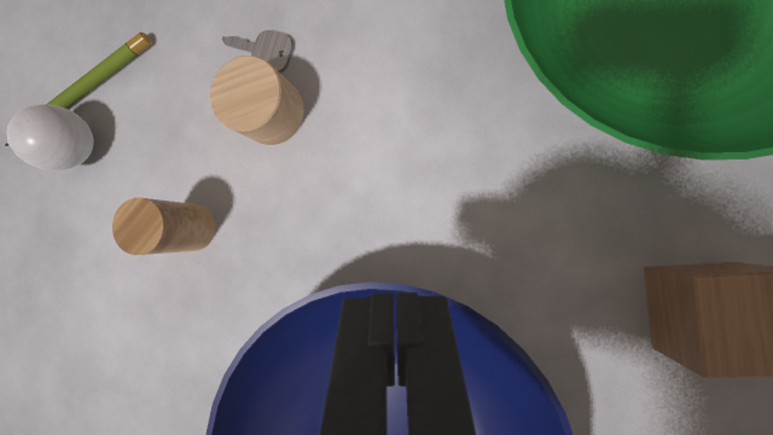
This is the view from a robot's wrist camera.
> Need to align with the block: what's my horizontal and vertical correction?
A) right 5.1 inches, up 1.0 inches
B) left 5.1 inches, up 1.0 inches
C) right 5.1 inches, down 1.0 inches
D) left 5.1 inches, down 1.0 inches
C
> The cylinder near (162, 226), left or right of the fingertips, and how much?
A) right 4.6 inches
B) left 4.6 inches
B
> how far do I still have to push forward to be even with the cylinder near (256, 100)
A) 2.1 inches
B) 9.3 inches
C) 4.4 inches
C
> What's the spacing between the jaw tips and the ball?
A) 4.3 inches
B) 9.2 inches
B
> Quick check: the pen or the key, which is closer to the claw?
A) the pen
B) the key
B
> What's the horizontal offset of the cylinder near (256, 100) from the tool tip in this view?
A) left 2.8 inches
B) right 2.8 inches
A
